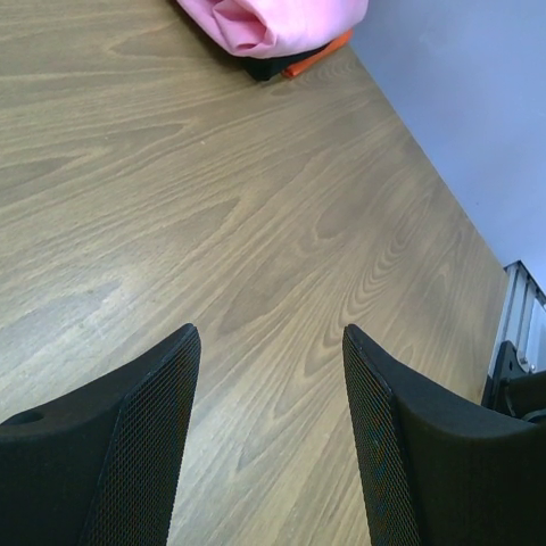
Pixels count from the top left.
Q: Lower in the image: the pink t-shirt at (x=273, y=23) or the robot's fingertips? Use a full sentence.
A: In the image, the robot's fingertips appear lower than the pink t-shirt at (x=273, y=23).
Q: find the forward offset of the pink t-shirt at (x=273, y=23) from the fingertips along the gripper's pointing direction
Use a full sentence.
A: Only counting the approach direction, the pink t-shirt at (x=273, y=23) is forward of the fingertip plane by 33.9 centimeters.
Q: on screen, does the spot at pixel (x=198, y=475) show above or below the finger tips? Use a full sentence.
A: In the photo, the spot at pixel (x=198, y=475) is below the finger tips.
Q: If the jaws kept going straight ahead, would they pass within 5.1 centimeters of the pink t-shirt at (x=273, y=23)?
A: Yes
